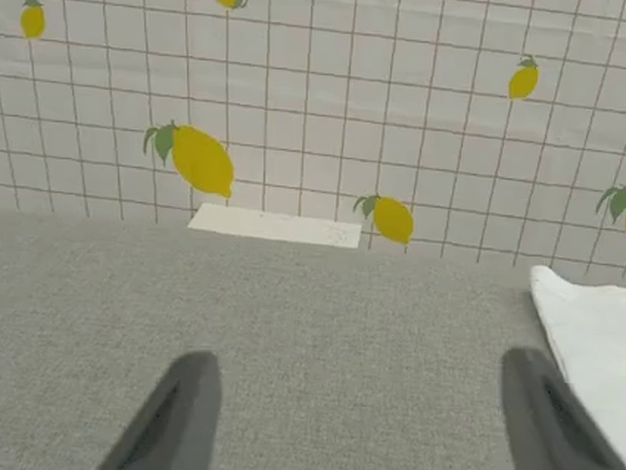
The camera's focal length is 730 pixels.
(1) Which has the larger distance to the camera, the point at (485, 379) or the point at (205, 179)?
Solution: The point at (205, 179), it's more distant.
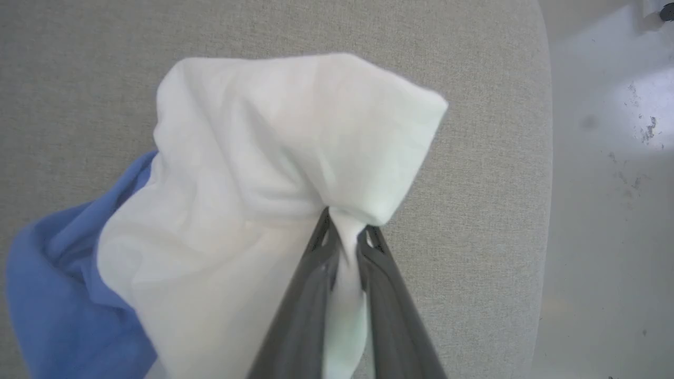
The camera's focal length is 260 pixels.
(2) Which has the larger distance to the camera, the point at (231, 19) or the point at (474, 117)?
Solution: The point at (474, 117), it's more distant.
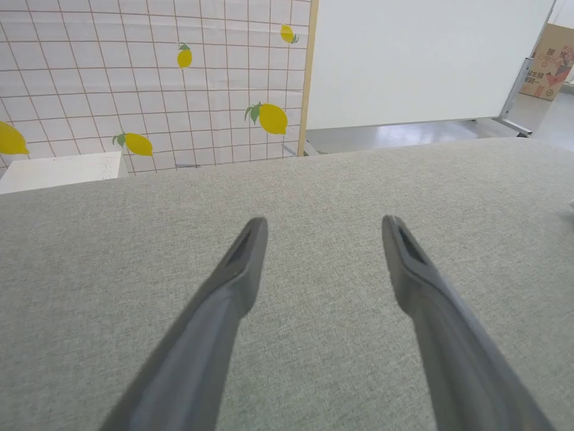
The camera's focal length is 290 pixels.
(3) Which has the larger distance to the camera, the point at (61, 248) or the point at (503, 161)?
Solution: The point at (503, 161), it's more distant.
